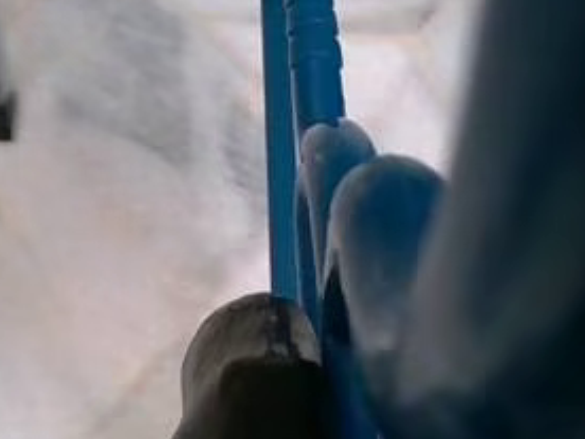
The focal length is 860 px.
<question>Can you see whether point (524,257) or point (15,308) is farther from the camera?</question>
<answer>point (15,308)</answer>
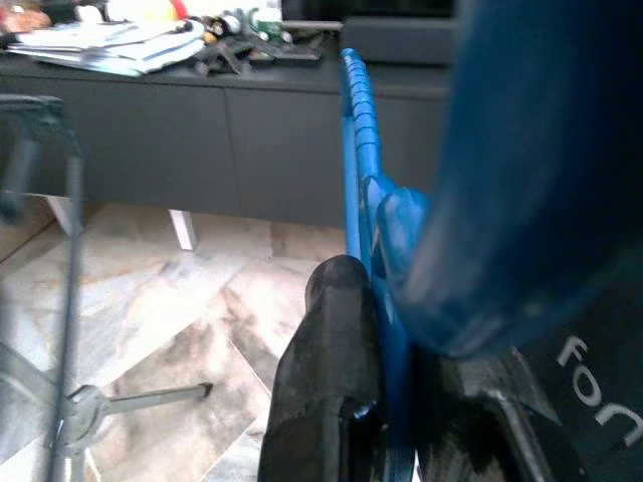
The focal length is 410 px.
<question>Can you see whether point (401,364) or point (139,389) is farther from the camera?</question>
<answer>point (139,389)</answer>
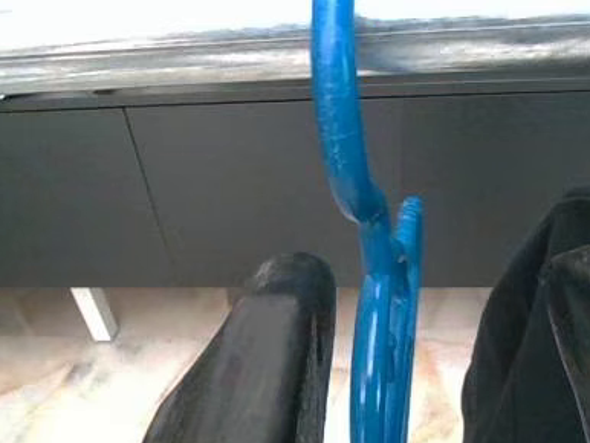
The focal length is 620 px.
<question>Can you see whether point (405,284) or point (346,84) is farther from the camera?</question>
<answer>point (405,284)</answer>
